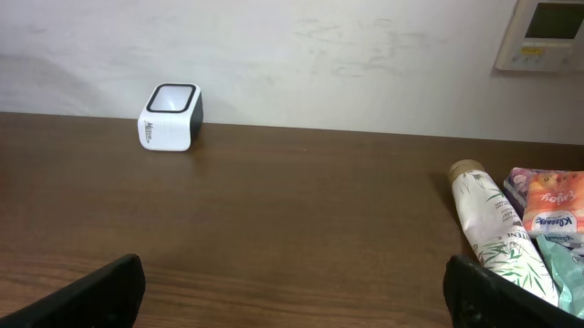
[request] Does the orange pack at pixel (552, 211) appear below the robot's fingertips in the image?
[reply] No.
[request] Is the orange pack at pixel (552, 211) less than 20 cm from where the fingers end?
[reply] No.
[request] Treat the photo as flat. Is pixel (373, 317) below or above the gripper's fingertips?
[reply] Below.
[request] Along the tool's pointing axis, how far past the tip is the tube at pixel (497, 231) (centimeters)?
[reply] 18.5 cm.
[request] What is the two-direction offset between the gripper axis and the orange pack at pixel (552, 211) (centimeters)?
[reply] Right by 27.7 cm, down by 10.5 cm.
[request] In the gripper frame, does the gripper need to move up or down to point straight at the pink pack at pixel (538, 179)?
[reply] Down.
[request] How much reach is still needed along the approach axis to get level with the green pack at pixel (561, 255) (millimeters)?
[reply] 153 mm.
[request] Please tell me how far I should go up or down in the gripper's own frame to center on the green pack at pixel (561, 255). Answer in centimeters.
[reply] Down by 13.0 cm.
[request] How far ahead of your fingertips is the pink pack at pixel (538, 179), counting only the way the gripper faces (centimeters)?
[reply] 24.3 cm.
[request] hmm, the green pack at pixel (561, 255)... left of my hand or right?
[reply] Right.
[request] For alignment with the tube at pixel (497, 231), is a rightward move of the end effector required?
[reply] Yes.
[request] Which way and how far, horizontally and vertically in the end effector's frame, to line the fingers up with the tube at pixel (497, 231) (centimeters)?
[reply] Right by 22.2 cm, down by 12.6 cm.
